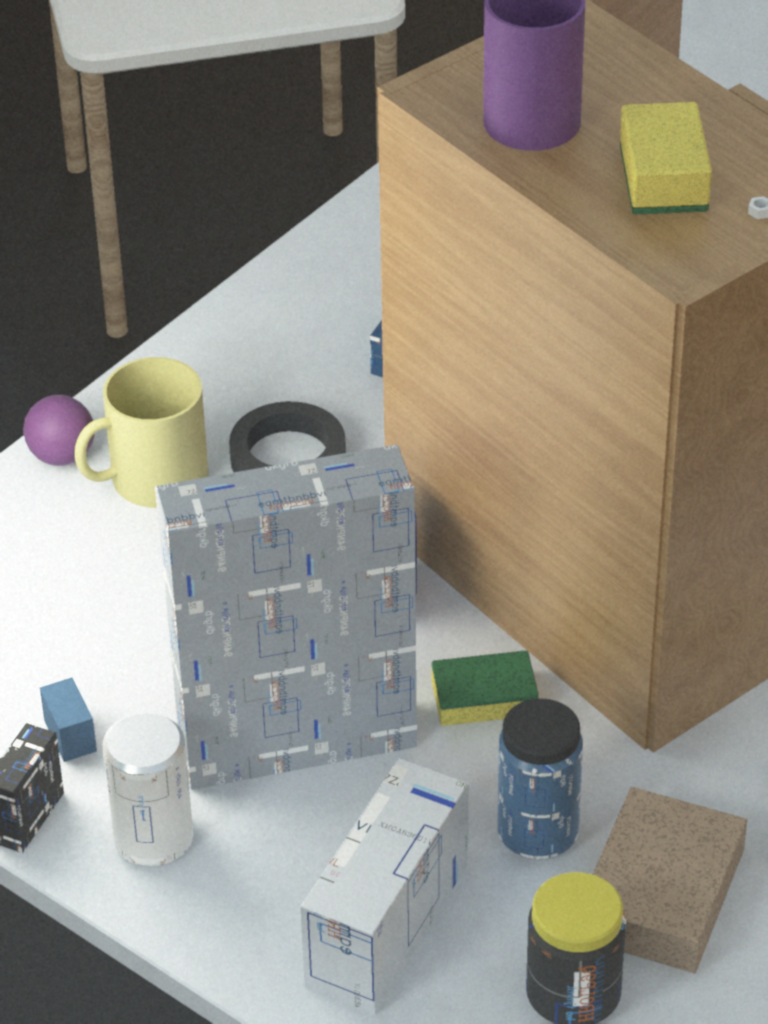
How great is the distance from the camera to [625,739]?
8.271 feet

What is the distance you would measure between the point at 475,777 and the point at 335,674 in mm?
160

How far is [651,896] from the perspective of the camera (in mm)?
2344

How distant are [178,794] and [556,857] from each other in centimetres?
31.6

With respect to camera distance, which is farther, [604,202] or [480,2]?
[480,2]

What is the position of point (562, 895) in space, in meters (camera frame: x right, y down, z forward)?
(0.137, 0.294, 2.259)

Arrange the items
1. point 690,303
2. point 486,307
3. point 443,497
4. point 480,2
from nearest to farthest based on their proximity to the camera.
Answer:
point 690,303 < point 486,307 < point 443,497 < point 480,2

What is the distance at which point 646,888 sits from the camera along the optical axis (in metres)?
2.35

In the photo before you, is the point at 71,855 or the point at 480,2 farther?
the point at 480,2

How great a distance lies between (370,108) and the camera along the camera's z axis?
4.38 metres

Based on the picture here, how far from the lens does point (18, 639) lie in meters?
2.62

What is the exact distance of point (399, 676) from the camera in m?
2.45

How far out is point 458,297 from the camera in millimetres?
2420

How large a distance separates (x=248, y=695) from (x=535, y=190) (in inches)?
18.98

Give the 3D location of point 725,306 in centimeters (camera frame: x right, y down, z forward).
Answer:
(25.5, -15.4, 220.7)

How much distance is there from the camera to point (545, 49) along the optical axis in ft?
7.38

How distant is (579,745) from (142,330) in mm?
1775
